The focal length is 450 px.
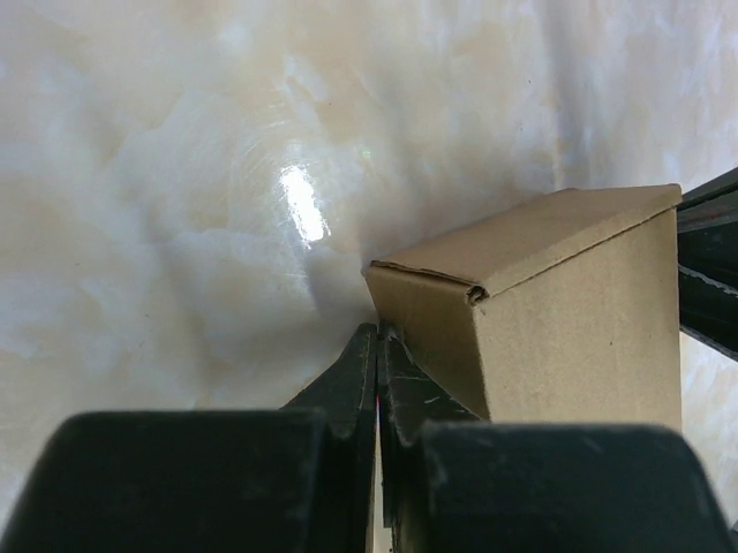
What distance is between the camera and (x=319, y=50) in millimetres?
129

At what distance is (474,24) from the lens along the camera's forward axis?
0.509 feet

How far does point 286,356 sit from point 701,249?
14.6 cm

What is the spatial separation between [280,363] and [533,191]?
12.0cm

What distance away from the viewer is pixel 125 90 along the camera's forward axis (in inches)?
4.18

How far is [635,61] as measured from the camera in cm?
20.4

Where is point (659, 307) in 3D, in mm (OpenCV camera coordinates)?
(95, 10, 149)

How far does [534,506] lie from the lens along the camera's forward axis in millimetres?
30

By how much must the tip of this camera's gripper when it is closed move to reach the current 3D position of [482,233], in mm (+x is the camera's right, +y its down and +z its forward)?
(35, -34, 2)

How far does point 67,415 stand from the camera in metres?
0.111

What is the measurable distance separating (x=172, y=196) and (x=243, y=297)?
0.033 metres

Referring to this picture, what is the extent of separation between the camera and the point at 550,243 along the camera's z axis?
0.394ft

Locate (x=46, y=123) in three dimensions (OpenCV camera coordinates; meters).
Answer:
(-0.074, -0.034, 0.100)

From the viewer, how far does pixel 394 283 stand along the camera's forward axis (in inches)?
5.25

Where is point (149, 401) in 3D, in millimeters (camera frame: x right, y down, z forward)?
(-61, 33, 120)

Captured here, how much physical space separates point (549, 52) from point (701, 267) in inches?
3.90

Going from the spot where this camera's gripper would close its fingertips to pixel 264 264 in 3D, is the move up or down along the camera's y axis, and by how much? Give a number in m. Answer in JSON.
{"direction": "up", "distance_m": 0.023}

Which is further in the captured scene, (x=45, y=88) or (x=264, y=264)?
(x=264, y=264)

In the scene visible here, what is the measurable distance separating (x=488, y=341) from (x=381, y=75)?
88 millimetres

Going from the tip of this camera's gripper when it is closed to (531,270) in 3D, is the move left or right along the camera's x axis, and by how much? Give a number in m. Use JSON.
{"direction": "right", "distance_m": 0.039}

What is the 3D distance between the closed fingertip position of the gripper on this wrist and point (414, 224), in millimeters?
40

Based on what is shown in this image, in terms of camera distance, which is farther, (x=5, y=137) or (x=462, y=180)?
(x=462, y=180)

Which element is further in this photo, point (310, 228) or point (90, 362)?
point (310, 228)

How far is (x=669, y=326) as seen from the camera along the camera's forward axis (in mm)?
154

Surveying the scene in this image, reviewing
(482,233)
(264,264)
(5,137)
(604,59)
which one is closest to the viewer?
(5,137)

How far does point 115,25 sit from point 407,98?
8.3cm

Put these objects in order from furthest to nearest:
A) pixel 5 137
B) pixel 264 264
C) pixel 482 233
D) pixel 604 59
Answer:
pixel 604 59 → pixel 482 233 → pixel 264 264 → pixel 5 137
